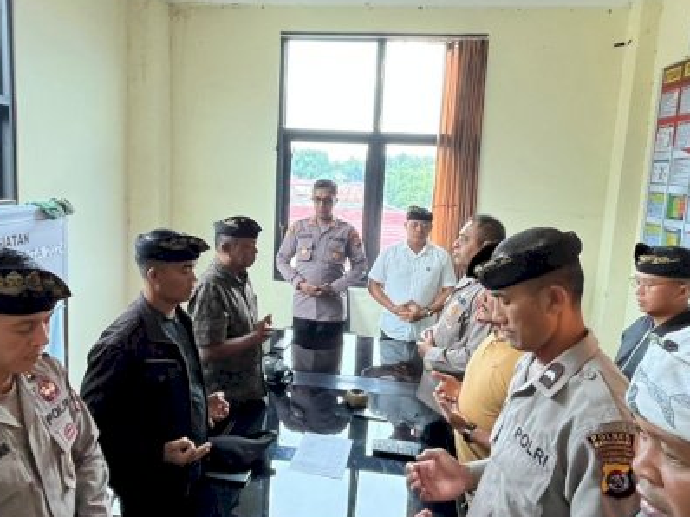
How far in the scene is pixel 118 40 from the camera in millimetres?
4082

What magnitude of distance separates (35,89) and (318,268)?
2.12 meters

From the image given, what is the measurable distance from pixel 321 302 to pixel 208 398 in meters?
1.84

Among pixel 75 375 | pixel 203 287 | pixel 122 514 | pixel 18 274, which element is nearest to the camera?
pixel 18 274

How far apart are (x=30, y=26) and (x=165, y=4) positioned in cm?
143

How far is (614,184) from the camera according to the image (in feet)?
13.7

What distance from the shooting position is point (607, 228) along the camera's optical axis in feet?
13.9

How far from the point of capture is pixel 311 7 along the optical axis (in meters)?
4.29

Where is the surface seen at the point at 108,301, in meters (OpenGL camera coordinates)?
(-1.91, -0.33, -4.19)

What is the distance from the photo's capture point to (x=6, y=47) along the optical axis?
293cm

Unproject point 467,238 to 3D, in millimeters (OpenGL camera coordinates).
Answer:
(571, 100, -2551)

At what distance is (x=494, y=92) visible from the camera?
4285 mm

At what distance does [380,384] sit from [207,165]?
2.87 metres

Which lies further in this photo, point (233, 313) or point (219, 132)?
point (219, 132)

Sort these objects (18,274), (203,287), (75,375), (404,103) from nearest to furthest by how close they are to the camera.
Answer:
1. (18,274)
2. (203,287)
3. (75,375)
4. (404,103)

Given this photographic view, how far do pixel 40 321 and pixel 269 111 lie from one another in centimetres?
364

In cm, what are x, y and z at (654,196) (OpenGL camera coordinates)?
(211, 43, -375)

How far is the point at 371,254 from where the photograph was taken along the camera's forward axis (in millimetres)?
4694

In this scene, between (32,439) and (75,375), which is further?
(75,375)

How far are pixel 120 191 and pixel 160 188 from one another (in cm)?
33

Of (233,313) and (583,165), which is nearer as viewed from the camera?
(233,313)

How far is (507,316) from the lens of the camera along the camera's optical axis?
1.24 meters

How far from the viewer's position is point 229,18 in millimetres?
4348
